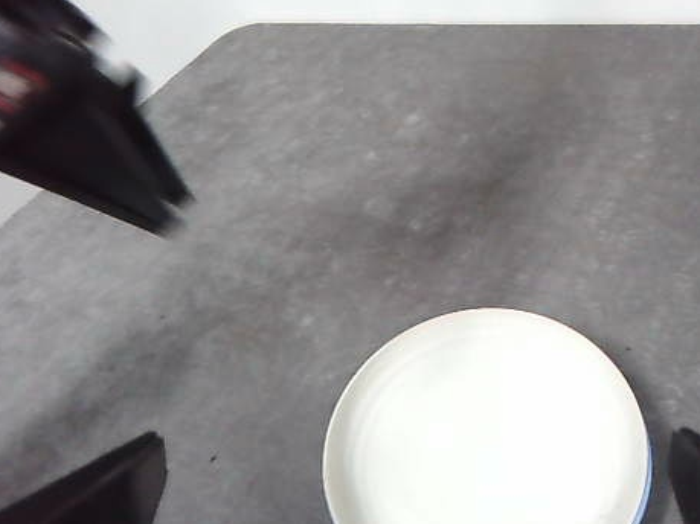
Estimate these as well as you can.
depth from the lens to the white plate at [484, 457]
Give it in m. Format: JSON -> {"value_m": 0.442}
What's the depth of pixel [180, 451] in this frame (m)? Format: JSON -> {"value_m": 0.529}
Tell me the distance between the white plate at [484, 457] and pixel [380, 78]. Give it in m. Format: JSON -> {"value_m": 0.542}
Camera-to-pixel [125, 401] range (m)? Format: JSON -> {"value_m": 0.586}
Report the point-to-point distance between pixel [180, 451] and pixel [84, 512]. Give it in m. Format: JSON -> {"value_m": 0.451}
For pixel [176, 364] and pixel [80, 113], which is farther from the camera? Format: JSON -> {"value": "pixel [176, 364]"}
